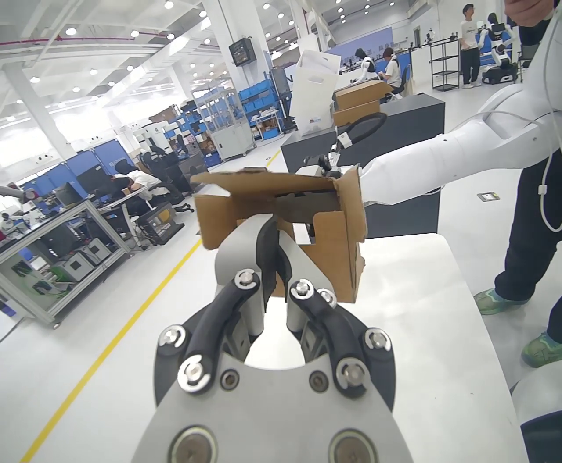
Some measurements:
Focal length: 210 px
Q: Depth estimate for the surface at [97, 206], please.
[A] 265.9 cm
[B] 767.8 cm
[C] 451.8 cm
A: [A]
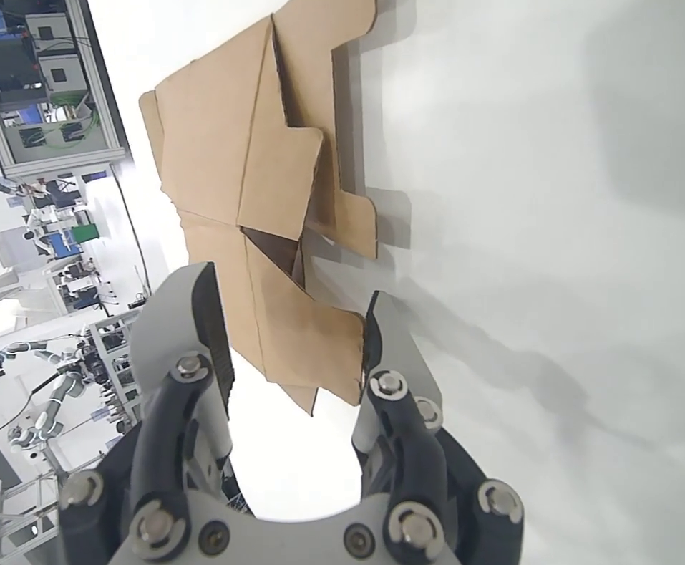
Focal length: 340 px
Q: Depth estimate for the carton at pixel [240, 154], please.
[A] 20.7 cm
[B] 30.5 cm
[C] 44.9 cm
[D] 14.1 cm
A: [D]
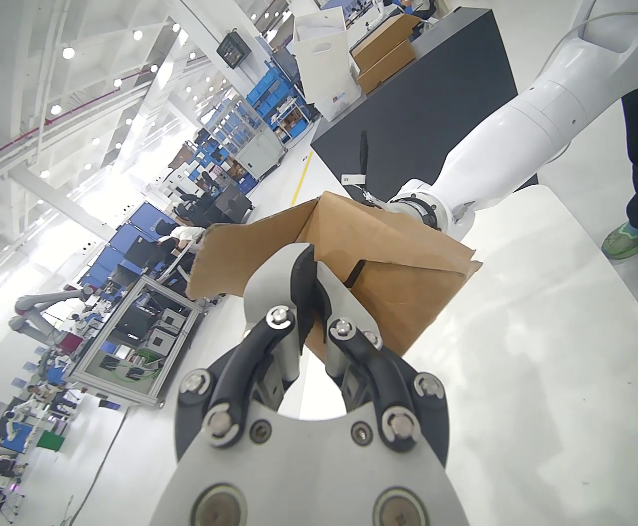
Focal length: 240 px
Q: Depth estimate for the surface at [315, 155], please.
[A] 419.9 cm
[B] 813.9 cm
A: [A]
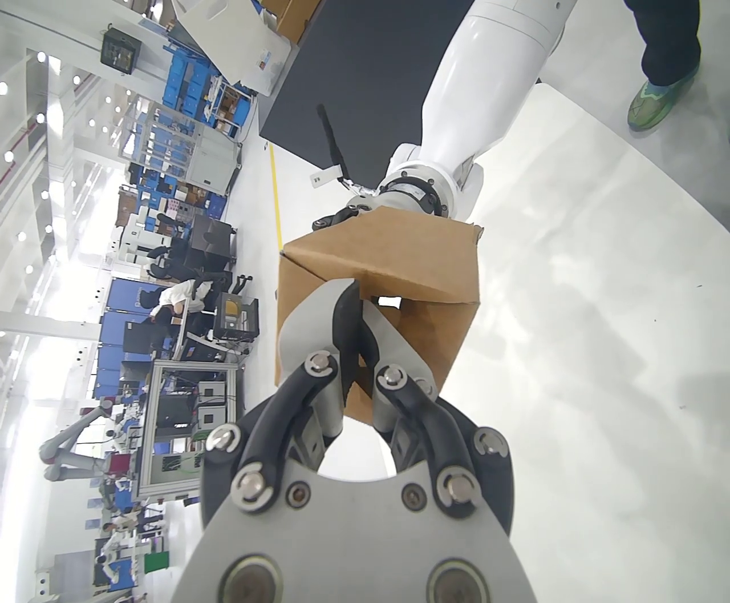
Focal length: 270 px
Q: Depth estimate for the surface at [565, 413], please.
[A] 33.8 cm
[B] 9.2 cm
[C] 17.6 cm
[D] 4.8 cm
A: [A]
